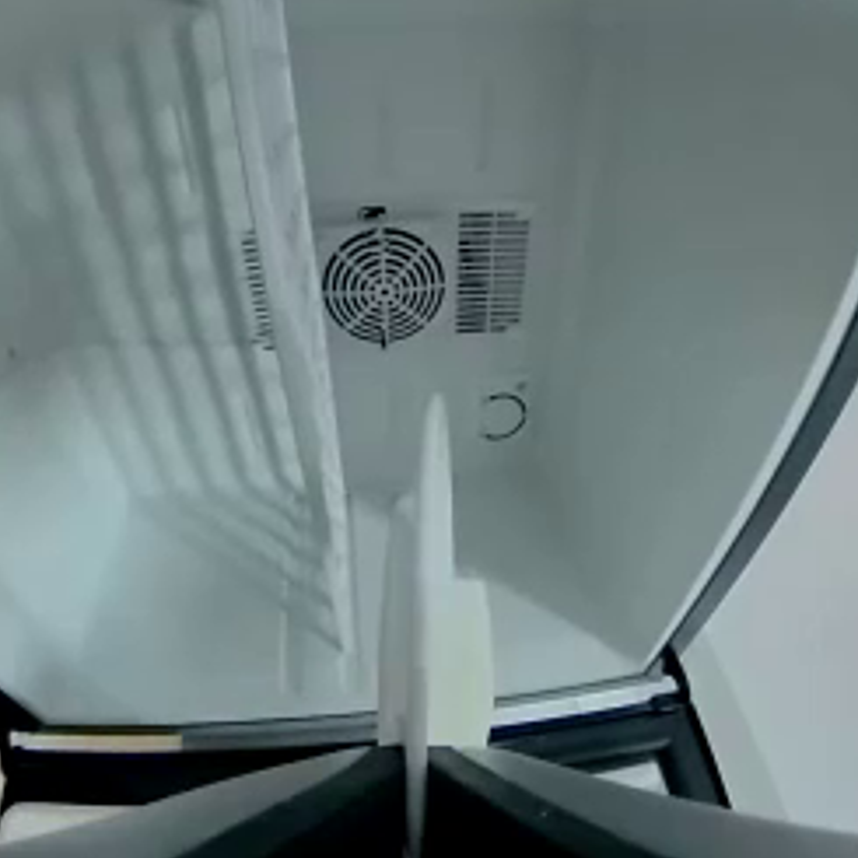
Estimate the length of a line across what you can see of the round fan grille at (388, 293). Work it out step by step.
Physical size: about 8.2 cm
Opposite edges: (357, 231), (409, 335)
Apparent size = sqrt((409 - 357)^2 + (335 - 231)^2) = 116 px
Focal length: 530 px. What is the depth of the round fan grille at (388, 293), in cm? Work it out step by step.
Distance from the camera = focal length * physical size / apparent size = 530 * 8.2 / 116 = 37.5 cm
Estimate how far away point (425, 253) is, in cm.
34.2
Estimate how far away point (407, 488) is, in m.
0.472
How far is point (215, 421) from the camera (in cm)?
40.9
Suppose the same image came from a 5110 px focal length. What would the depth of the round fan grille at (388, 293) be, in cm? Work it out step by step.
Distance from the camera = focal length * physical size / apparent size = 5110 * 8.2 / 116 = 361.2 cm
